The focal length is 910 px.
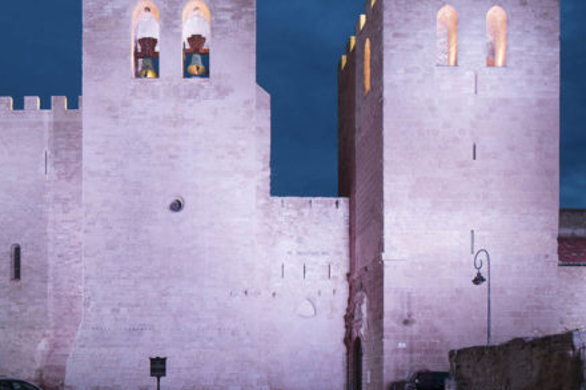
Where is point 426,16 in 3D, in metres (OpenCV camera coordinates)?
(4.00, -5.33, 26.89)

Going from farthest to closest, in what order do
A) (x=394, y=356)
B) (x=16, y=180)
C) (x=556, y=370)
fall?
(x=16, y=180) > (x=394, y=356) > (x=556, y=370)

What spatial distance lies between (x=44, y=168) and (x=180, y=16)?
6.95 meters

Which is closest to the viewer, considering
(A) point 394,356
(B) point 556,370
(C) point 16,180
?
(B) point 556,370

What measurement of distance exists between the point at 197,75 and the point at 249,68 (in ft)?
5.84

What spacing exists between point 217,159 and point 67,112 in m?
5.82

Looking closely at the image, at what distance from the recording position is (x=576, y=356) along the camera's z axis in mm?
15884

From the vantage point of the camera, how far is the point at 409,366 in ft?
84.7

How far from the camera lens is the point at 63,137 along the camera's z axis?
3092 cm

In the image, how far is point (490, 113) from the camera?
2685 centimetres

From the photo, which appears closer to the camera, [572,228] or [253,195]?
[253,195]

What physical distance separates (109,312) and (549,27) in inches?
630

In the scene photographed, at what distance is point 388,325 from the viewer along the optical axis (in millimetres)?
25982

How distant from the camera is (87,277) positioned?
93.7ft

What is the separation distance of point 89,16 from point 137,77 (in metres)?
2.49

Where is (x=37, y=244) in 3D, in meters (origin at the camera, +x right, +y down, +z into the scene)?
(-8.47, 1.63, 30.69)

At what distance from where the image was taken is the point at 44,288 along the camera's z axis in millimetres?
30540

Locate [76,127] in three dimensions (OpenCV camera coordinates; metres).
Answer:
(-7.28, -2.29, 30.92)

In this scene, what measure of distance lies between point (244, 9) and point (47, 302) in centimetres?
1162

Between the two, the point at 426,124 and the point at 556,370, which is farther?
the point at 426,124

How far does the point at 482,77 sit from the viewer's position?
26879 millimetres

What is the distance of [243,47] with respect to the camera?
1153 inches

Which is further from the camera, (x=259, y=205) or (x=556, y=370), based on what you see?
(x=259, y=205)
